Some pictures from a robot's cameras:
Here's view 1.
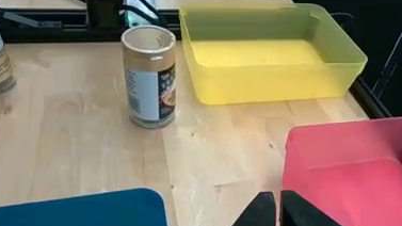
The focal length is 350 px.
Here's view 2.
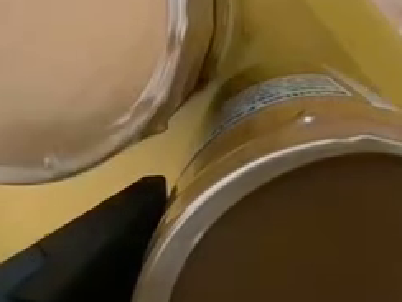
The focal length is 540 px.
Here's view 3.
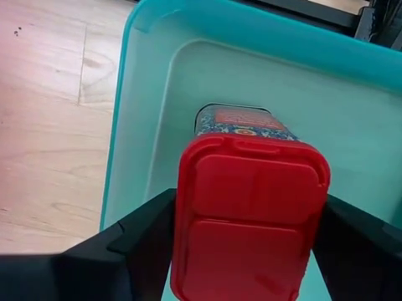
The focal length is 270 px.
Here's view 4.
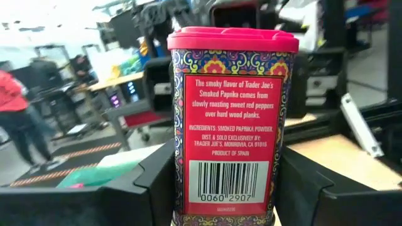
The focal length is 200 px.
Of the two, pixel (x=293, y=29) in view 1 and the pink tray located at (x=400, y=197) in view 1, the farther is pixel (x=293, y=29) in view 1.
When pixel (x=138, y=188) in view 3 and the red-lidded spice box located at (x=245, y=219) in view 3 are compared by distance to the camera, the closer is the red-lidded spice box located at (x=245, y=219) in view 3.
